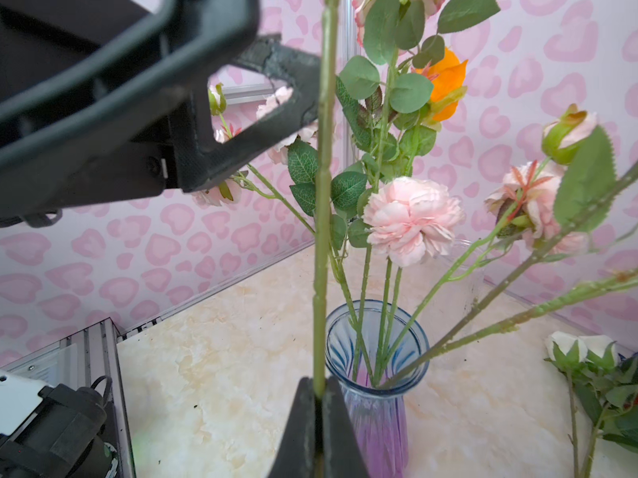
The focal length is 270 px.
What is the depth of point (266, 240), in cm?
79.3
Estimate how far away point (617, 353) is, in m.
0.426
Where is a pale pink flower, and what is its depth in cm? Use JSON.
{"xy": [412, 214], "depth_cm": 20.5}
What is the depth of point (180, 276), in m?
0.672
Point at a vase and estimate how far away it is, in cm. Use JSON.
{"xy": [380, 457], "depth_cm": 29.2}
